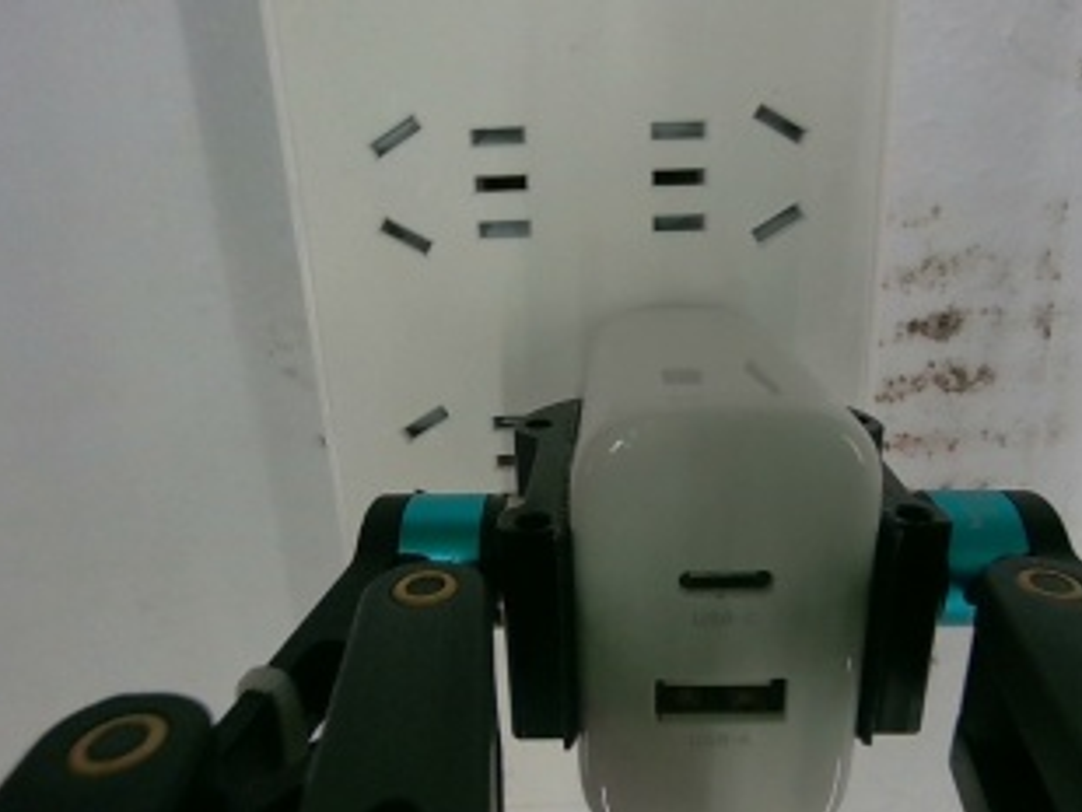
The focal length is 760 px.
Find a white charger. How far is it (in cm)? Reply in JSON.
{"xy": [730, 463], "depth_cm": 7.2}
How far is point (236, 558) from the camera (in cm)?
15.6
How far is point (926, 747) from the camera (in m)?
0.17
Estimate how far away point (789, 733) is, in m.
0.08
